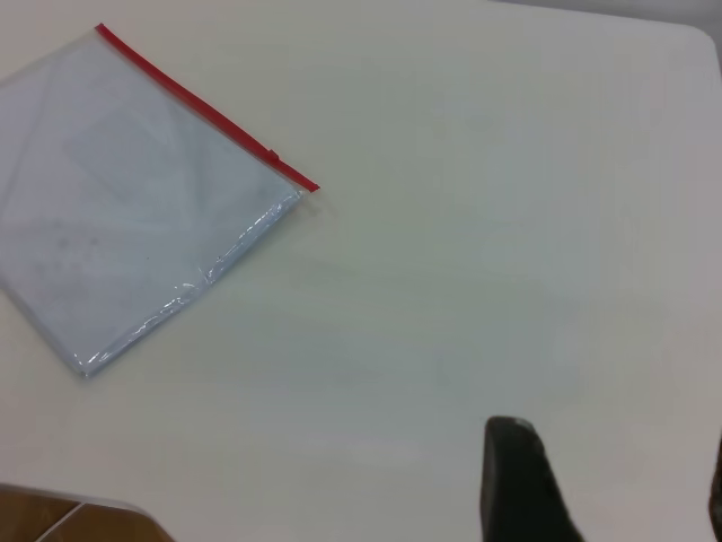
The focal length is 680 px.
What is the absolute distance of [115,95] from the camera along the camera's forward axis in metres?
0.642

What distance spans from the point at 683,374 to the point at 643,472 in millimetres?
86

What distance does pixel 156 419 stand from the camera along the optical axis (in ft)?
1.587

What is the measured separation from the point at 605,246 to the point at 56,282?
1.445 feet

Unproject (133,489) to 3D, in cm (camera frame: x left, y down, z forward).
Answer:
(14.7, 14.1, 45.9)

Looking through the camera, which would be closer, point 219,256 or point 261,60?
point 219,256

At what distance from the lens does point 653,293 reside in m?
0.547

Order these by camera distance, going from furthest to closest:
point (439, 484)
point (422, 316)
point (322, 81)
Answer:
point (322, 81), point (422, 316), point (439, 484)

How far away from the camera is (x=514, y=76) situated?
0.671m

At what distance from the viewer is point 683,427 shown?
1.606 ft

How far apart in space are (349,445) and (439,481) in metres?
0.066

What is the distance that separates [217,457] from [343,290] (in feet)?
0.518

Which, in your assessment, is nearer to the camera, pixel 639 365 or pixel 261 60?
pixel 639 365

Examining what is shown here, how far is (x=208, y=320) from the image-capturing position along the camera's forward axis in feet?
1.725

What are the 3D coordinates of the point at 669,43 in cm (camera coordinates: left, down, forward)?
(-31.9, -23.7, 70.4)

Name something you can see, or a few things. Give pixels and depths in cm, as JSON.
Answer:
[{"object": "slider", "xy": [272, 155], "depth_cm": 60.7}, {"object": "bag", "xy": [124, 204], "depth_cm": 57.7}]

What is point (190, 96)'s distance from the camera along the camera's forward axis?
0.640 meters

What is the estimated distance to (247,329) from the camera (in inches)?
20.57
